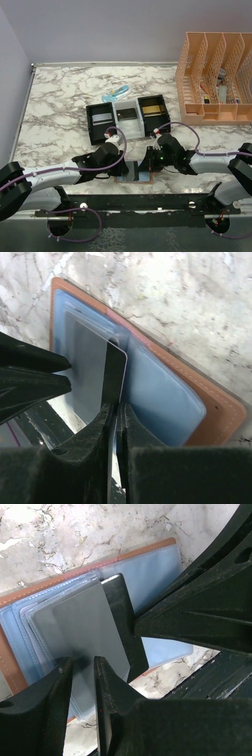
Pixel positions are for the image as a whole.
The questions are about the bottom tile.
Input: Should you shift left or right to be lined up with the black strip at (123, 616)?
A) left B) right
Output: B)
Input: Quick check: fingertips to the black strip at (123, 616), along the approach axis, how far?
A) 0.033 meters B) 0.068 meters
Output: A)
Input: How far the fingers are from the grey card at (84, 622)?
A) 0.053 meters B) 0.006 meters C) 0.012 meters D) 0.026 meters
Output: D)
